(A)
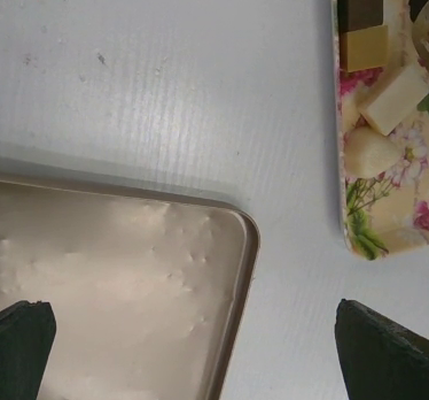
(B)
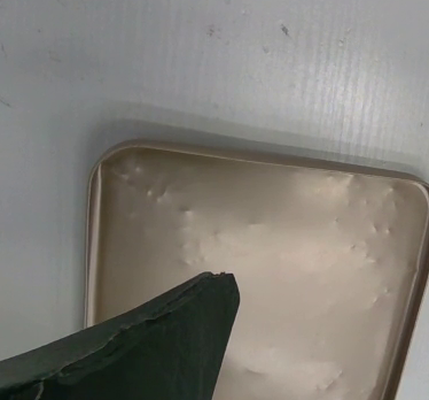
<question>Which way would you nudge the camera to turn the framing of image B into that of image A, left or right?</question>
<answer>right</answer>
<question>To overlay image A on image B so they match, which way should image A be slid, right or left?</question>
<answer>right</answer>
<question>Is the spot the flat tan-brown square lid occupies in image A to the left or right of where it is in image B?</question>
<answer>left</answer>
